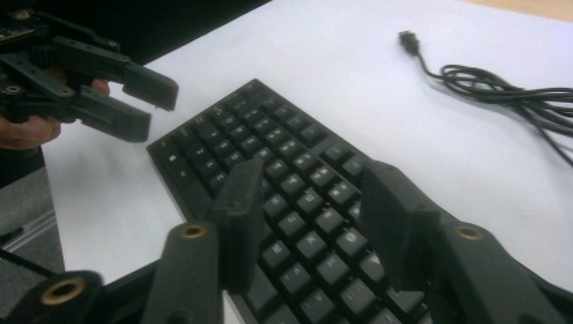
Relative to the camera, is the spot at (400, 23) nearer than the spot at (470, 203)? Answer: No.
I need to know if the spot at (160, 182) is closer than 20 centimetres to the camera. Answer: No.
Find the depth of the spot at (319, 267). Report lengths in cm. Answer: Approximately 16.4 centimetres.
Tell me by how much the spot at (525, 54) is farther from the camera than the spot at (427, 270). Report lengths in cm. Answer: Approximately 20.3 centimetres.
